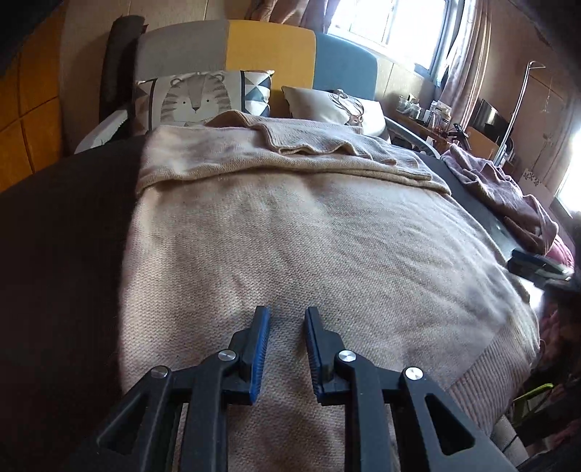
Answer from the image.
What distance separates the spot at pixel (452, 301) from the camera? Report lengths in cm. 14.5
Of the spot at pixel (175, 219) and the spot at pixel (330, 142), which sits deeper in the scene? spot at pixel (330, 142)
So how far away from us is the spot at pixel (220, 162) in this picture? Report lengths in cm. 19.7
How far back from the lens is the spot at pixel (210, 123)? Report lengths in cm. 30.2
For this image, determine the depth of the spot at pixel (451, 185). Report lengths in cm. 40.8
